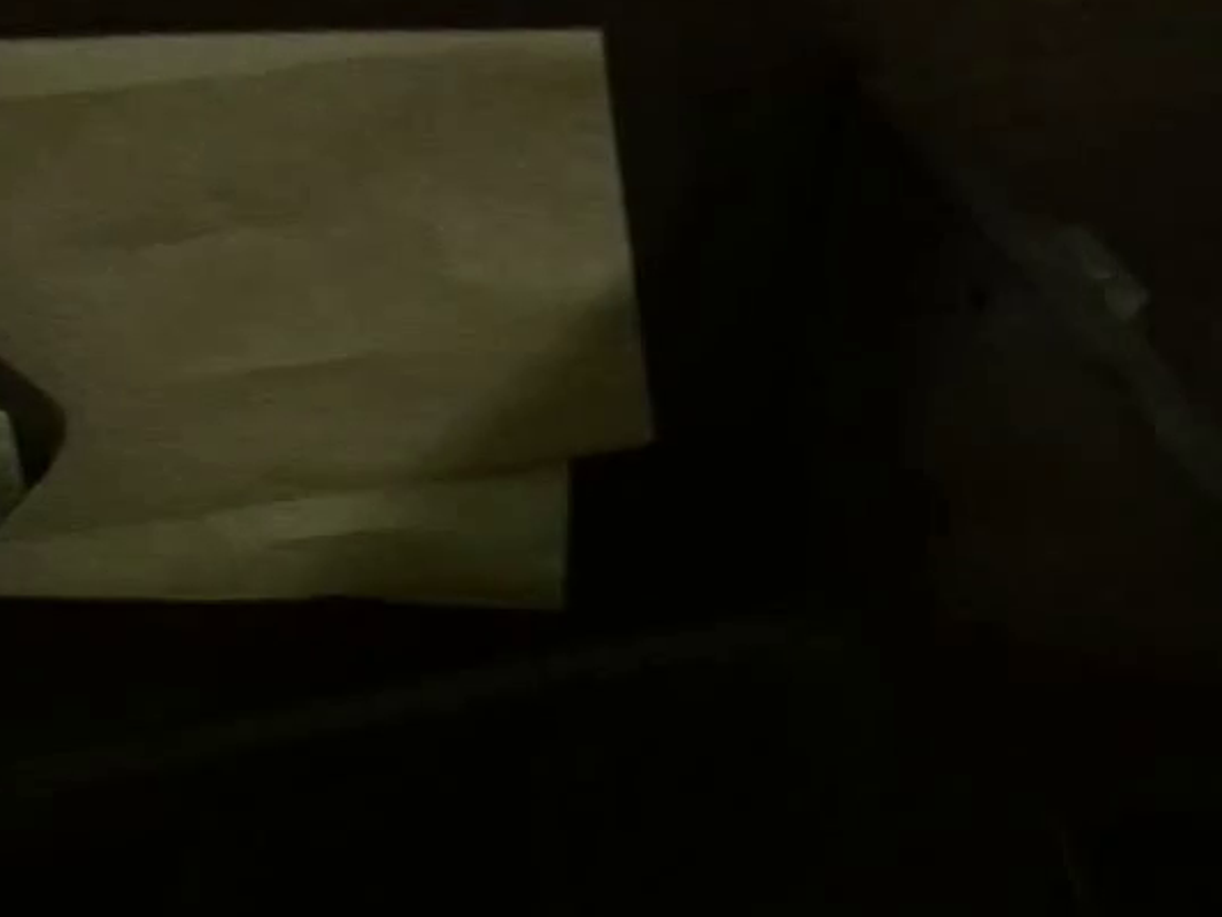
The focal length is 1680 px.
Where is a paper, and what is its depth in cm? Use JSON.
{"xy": [267, 233], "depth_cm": 31.4}
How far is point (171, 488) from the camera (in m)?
0.340
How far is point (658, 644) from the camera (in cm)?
38.3
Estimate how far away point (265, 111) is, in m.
0.302
